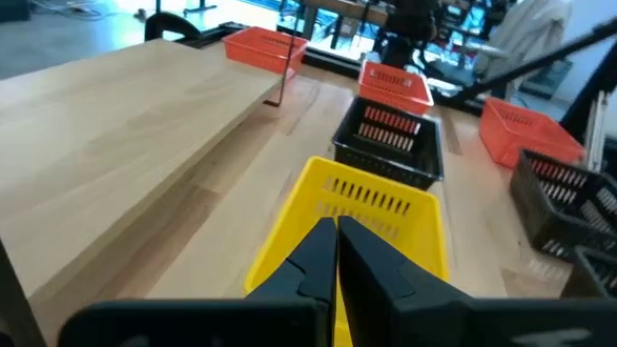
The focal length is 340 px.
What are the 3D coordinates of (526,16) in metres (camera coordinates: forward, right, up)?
(1.983, 1.272, 0.918)

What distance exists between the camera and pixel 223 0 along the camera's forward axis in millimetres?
4309

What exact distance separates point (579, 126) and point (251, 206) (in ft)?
2.233

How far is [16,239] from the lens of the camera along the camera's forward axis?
0.176 m

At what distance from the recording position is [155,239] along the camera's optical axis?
25.1 cm

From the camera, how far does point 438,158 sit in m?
0.349

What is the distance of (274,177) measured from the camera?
35.1 cm

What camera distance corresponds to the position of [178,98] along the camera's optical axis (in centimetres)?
35.5

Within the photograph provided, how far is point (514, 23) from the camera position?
2.027m

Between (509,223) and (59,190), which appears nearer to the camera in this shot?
(59,190)

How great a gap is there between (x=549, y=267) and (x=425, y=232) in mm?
178

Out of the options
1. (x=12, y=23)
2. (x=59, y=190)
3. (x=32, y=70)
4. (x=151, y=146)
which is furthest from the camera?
(x=12, y=23)

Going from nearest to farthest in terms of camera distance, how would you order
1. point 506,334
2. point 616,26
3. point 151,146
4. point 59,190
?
point 506,334 → point 59,190 → point 151,146 → point 616,26

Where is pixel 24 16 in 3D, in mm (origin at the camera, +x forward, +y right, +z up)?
(2819, -2406, 1332)

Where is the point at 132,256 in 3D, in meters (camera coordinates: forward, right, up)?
(0.235, -0.123, -0.058)

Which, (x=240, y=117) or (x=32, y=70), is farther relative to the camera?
(x=32, y=70)

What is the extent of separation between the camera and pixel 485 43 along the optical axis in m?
2.053

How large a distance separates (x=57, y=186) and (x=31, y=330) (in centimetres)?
9.4

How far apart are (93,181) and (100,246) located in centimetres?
5.5

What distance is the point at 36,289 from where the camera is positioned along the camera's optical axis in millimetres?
157

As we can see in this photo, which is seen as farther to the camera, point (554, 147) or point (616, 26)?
point (616, 26)

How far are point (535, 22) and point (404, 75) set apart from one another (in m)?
1.860

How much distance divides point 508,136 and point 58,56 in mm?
2912
